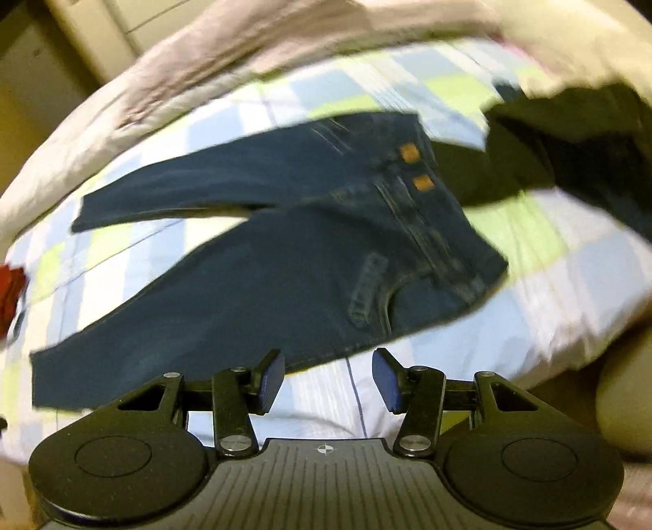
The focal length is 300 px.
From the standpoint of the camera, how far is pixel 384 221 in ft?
1.295

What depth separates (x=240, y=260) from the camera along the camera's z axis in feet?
1.369

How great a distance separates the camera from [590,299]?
0.298 metres

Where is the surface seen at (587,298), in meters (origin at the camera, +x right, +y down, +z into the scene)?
(0.349, 0.022, 0.300)

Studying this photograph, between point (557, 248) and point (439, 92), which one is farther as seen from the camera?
point (439, 92)

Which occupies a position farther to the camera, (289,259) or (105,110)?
(105,110)

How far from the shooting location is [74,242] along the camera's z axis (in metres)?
0.543

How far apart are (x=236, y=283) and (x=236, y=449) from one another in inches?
14.44

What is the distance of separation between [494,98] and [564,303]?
496 millimetres

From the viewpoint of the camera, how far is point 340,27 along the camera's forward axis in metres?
0.617

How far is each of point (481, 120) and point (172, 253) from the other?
25.03 inches

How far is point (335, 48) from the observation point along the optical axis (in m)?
0.666

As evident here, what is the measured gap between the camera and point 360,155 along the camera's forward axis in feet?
1.501

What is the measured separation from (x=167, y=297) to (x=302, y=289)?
21.8 cm

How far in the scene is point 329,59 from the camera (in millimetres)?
686

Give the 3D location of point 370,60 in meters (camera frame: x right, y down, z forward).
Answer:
(0.109, -0.603, 0.657)

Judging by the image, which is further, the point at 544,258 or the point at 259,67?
the point at 259,67

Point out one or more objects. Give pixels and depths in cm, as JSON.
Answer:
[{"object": "dark garment", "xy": [562, 155], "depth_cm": 33.2}, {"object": "jeans", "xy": [285, 261], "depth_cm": 40.3}]
